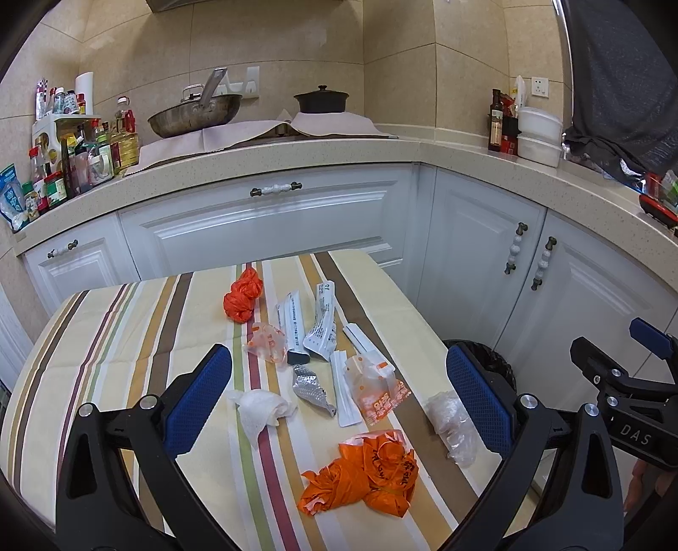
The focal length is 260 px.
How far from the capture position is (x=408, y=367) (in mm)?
290

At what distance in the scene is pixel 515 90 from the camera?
65.9 centimetres

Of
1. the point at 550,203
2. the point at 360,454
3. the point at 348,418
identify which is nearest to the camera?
the point at 360,454

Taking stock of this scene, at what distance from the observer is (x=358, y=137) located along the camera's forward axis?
607 mm

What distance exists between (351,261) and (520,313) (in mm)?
408

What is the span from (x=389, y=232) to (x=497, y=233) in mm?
335

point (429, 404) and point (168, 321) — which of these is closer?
point (429, 404)

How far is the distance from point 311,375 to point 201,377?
7.98 inches

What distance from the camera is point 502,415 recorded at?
0.06m

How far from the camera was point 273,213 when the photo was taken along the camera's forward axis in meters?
0.60

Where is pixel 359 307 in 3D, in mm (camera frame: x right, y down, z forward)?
(28, 51, 389)

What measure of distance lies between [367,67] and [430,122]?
1.717 feet

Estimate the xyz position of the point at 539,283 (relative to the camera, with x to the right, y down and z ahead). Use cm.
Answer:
(40.0, 2.0, 41.5)

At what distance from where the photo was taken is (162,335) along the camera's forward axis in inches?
12.82

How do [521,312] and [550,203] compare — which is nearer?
[550,203]

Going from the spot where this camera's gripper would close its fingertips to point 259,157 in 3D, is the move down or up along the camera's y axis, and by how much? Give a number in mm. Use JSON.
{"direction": "up", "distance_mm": 283}

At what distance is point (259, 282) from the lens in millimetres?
376

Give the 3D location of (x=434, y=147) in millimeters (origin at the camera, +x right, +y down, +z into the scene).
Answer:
(245, -328, 591)

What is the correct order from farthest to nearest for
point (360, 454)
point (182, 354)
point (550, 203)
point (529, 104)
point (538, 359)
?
point (529, 104), point (538, 359), point (550, 203), point (182, 354), point (360, 454)

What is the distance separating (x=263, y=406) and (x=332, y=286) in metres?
0.21

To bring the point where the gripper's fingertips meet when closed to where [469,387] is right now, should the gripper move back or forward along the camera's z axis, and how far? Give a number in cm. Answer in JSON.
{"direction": "back", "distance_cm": 4.5}

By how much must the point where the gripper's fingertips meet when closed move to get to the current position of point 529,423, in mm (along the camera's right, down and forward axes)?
(56, 10, -78)

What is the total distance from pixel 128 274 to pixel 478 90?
49.56 inches

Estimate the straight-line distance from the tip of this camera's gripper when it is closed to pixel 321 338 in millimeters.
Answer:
181

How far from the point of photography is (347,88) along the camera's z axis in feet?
3.25

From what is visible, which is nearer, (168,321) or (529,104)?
(168,321)

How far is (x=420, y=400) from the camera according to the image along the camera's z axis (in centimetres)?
24.9
